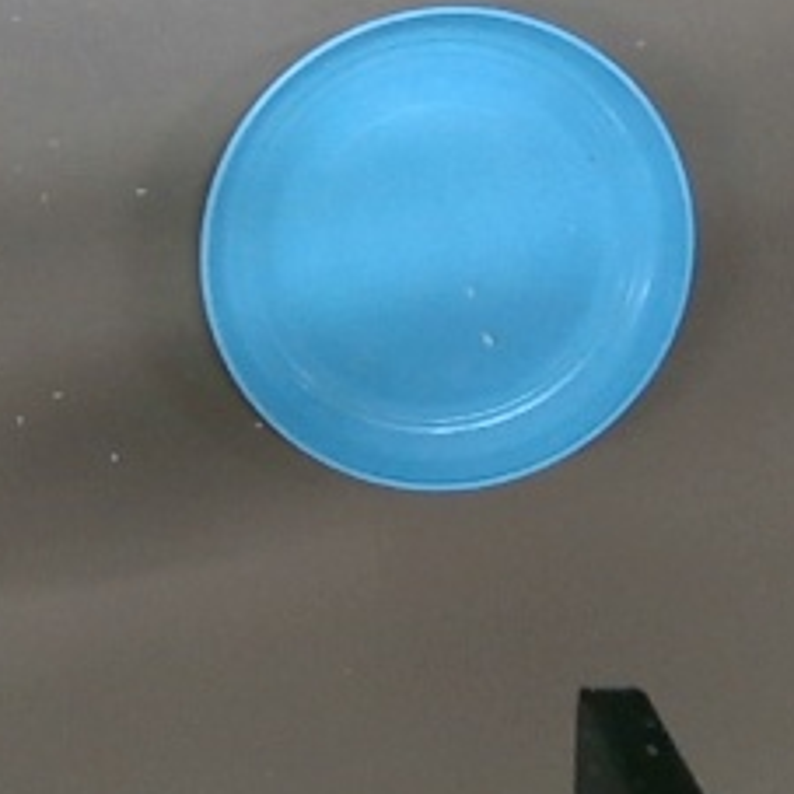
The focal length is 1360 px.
Exceeds 30 centimeters in width: the blue plate? Return a boolean.
=> False
